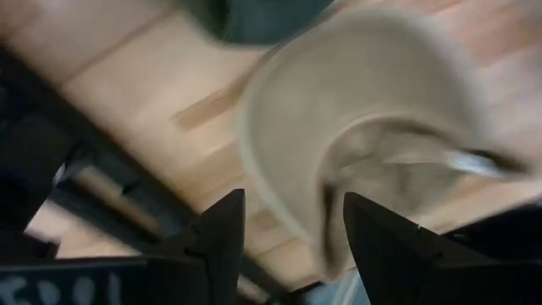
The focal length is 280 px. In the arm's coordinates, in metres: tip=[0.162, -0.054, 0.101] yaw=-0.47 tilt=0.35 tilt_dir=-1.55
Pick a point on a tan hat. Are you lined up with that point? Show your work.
Tan hat: at (364, 145)
Where the gripper would land: (262, 92)
Offset right in the picture: about 0.084 m
Offset up in the picture: about -0.054 m
Picture right, in the arm's axes = (cos(yaw), sin(yaw)) = (cos(-0.47), sin(-0.47)) = (0.892, -0.453)
Picture up, in the arm's axes = (-sin(yaw), cos(yaw)) = (0.453, 0.892)
Move = offset right * picture right + offset up * picture up = 0.084 * (0.892, -0.453) + (-0.054) * (0.453, 0.892) = (0.050, -0.086) m
Goal = tip + move = (0.162, -0.054) + (0.050, -0.086) = (0.212, -0.140) m
Length of the move = sqrt(0.050^2 + (-0.086)^2) = 0.099 m
Lined up (within 0.02 m)? 0.099 >= 0.02, so no
